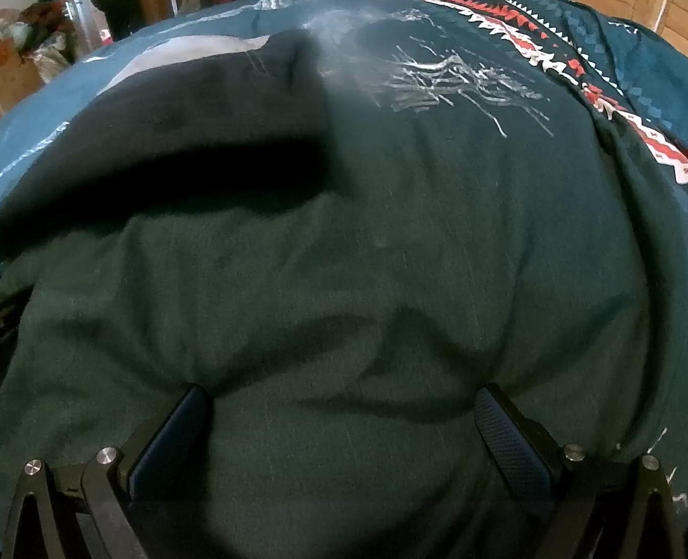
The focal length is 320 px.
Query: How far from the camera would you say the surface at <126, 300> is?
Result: 98 mm
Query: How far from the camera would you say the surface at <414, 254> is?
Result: 106 mm
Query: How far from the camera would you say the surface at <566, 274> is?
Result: 99 mm
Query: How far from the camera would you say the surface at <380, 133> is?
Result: 139 mm
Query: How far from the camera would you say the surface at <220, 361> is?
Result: 91 mm
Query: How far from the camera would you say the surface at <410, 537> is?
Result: 64 mm
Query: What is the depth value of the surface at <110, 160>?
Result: 100 mm
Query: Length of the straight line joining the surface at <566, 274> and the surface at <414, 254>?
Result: 63 mm
